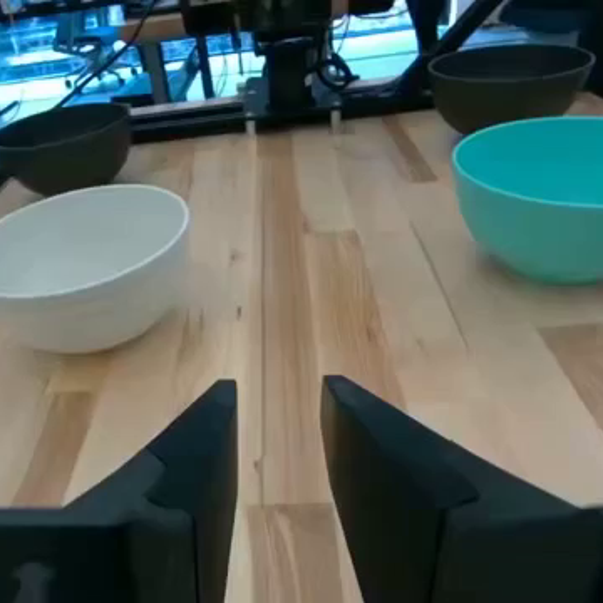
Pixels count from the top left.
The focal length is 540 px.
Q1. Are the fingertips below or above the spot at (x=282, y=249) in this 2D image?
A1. below

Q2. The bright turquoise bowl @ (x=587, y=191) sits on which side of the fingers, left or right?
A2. right

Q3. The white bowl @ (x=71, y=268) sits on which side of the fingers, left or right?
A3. left

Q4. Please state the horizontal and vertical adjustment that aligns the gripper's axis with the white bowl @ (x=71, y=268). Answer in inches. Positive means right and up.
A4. [-5.0, -2.2]

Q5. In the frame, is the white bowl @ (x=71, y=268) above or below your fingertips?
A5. above

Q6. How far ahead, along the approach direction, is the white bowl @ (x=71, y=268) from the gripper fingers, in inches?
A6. 11.6

